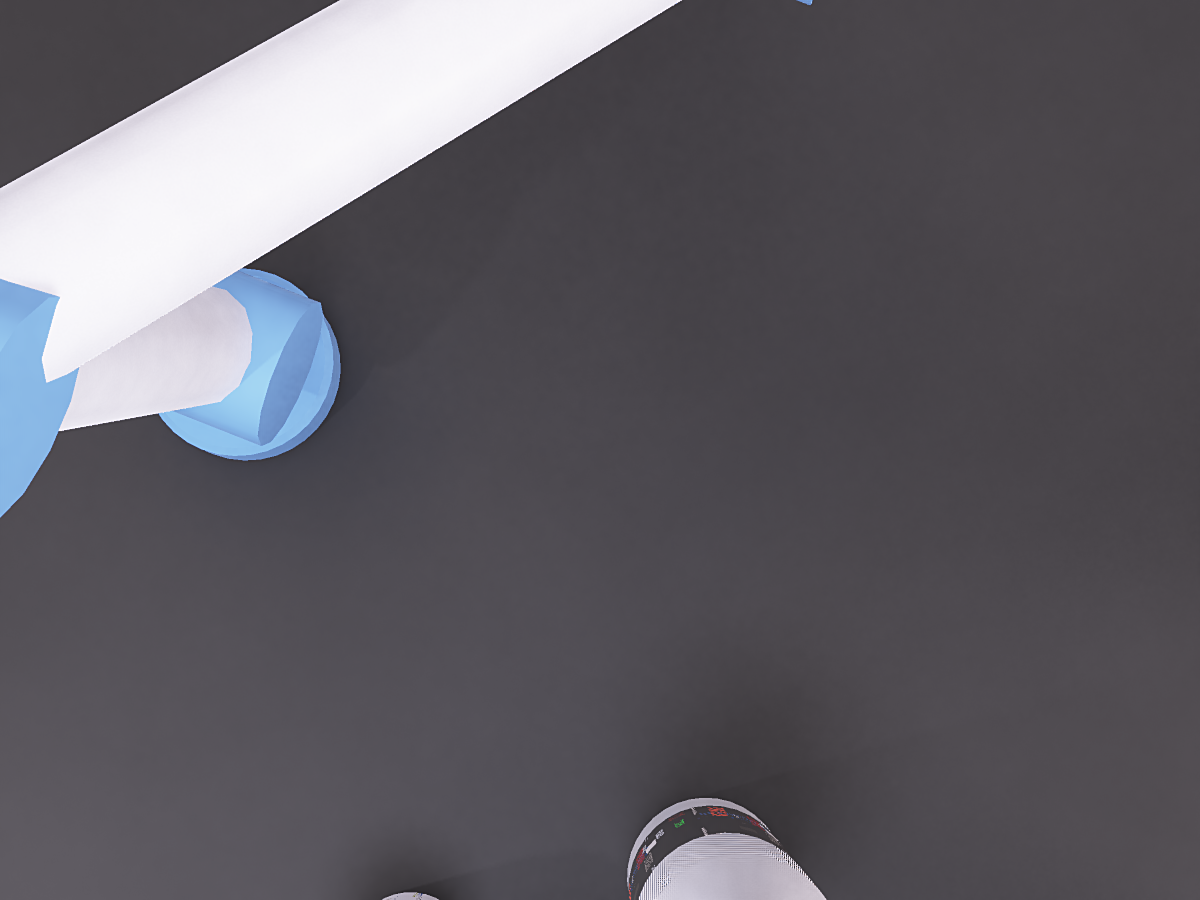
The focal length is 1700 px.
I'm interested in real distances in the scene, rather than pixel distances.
- point 650,449 → point 436,174 length: 20.2 cm
- point 815,264 → point 696,718 length: 26.8 cm
- point 697,825 → point 645,465 length: 22.1 cm
- depth of point 650,449: 96.7 cm
- point 436,174 observed depth: 98.2 cm
- point 697,825 depth estimate: 83.4 cm
- point 815,264 camera distance: 97.8 cm
- sensor-to-point 312,683 distance: 95.3 cm
